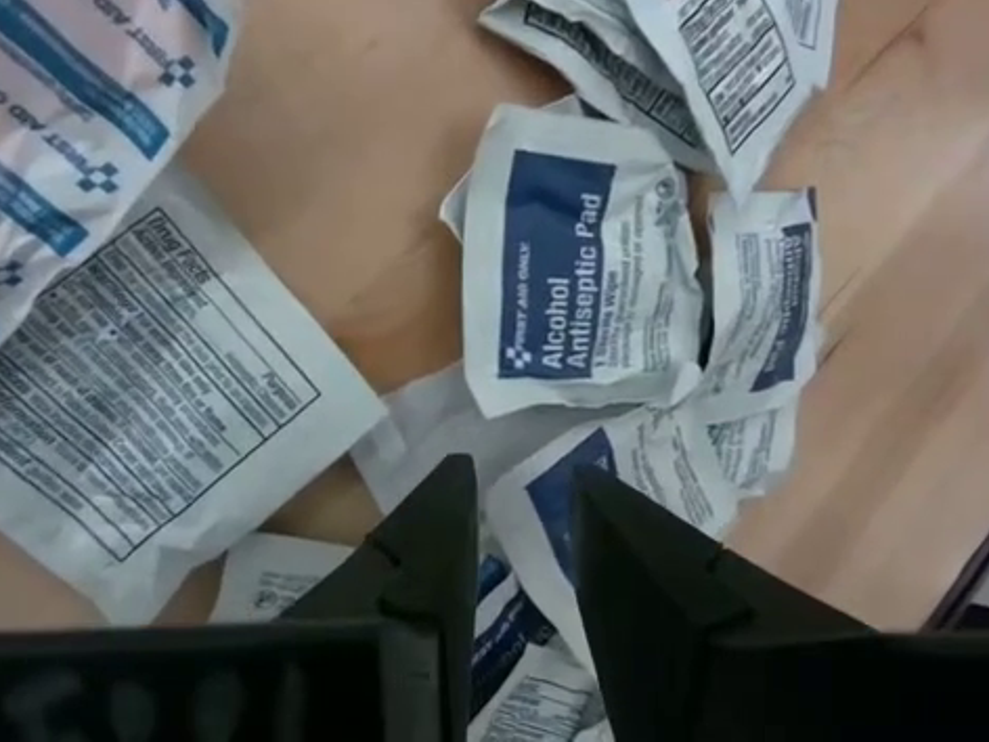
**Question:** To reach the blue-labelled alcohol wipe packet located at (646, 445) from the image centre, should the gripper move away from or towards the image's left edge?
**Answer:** Away from

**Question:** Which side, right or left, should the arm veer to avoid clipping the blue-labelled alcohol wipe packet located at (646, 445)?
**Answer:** Left

